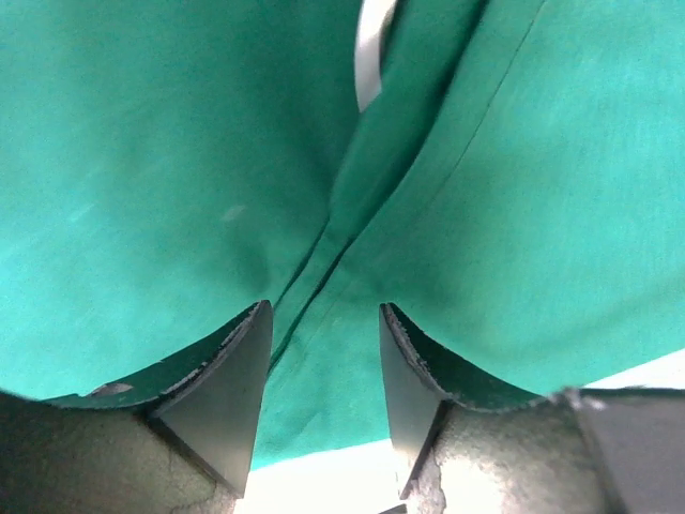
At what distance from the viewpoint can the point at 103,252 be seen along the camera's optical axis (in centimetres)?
14.1

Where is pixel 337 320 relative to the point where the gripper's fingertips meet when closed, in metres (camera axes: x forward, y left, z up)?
(0.013, -0.004, -0.006)

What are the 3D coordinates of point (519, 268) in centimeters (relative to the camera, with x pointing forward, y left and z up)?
(14.5, -6.2, -0.2)

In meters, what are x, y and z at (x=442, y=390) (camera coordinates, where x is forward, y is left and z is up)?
(0.073, -0.018, -0.022)

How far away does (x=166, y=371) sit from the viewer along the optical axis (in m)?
0.085

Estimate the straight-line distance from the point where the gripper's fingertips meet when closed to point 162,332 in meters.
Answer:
0.071

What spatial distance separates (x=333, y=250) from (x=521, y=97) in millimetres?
73

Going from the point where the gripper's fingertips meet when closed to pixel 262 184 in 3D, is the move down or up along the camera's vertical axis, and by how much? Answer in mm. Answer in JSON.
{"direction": "up", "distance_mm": 41}

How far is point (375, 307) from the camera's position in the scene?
15.7 centimetres

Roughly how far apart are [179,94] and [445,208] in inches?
3.28

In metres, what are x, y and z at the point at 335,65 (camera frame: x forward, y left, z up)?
(0.110, 0.001, 0.052)

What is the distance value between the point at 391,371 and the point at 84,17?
0.118m

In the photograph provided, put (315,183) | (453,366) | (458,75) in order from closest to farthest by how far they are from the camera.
1. (453,366)
2. (458,75)
3. (315,183)

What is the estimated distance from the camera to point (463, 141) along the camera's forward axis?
11.9cm

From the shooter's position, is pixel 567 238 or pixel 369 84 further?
pixel 567 238

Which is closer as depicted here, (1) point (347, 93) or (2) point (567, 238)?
(1) point (347, 93)

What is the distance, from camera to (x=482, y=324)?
6.29 inches

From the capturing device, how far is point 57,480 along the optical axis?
44mm

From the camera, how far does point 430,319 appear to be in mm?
159

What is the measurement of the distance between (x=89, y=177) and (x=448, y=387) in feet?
0.379

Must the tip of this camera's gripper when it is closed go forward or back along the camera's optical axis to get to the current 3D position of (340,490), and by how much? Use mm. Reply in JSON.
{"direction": "forward", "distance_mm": 124}

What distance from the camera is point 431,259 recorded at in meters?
0.144

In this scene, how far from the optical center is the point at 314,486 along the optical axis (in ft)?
0.857

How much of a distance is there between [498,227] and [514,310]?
0.038 meters

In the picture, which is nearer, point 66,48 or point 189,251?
point 66,48

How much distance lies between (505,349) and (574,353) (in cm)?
2.6

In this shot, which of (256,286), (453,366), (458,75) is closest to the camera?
(453,366)
